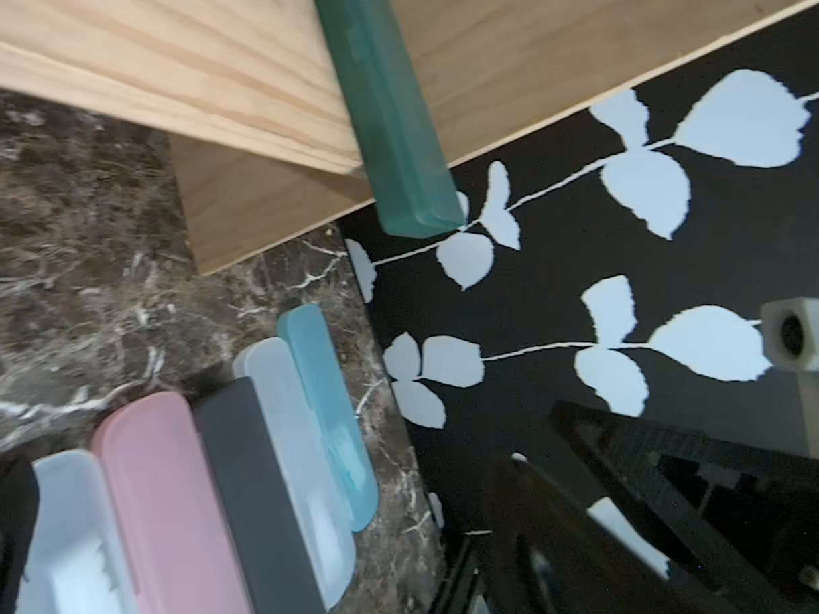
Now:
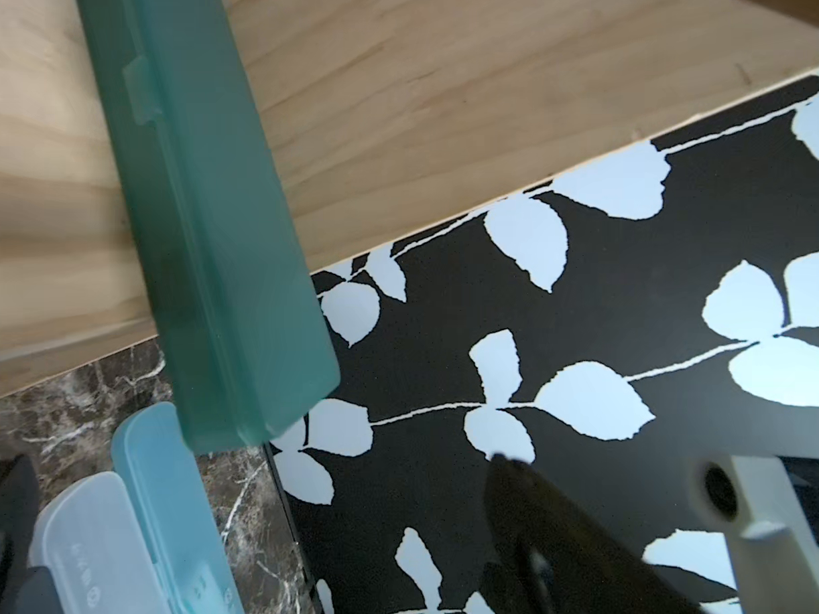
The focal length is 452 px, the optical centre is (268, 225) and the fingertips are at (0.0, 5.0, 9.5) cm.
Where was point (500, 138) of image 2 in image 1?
[582, 64]
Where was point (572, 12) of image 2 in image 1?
out of view
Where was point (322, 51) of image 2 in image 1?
[456, 17]
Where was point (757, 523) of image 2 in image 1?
out of view
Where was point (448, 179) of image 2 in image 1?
[543, 94]
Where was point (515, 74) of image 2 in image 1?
[594, 21]
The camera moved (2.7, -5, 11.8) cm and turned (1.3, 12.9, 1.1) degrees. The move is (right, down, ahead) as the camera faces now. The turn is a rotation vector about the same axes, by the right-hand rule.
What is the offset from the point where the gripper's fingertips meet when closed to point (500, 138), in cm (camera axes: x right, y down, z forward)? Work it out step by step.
Match in image 1: (582, 64)
Lens distortion: small
With the camera's turn undone = (582, 64) rotated by (-1.3, -12.9, -1.1) degrees = (445, 89)
Shift in x = 445 − 500 = -55 px
Pixels from centre = 445 − 268 = 177 px
Depth = (focal length × move right − pixels from centre × move ahead) ÷ shift = (452 × 2.7 − 177 × 11.8) ÷ (-55) = (1220.4 − 2088.6) ÷ (-55) = -868.2 ÷ (-55) = 15.8 cm
Right of the camera = (x − centre x) × depth ÷ focal length = (500 − 268) × 15.8 ÷ 452 = 8.1 cm
Down from the camera = (y − centre y) × depth ÷ focal length = (138 − 225) × 15.8 ÷ 452 = -3.0 cm
From the fingertips = (right, down, depth) − fingertips = (8.1, -3.0, 15.8) − (0.0, 5.0, 9.5) = (8.1, -8.0, 6.3) cm
If I closed now, would that point be between the fingertips? no
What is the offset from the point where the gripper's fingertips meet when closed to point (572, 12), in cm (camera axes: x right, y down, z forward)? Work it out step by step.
Match in image 1: out of view, so can't triangulate
Depth ≈ 15.6 cm
Right of the camera ≈ 10.5 cm
Down from the camera ≈ -6.9 cm
From the fingertips = (right, down, depth) − fingertips = (10.5, -6.9, 15.6) − (0.0, 5.0, 9.5) = (10.5, -11.9, 6.1) cm
If I closed now, would that point be between the fingertips? no
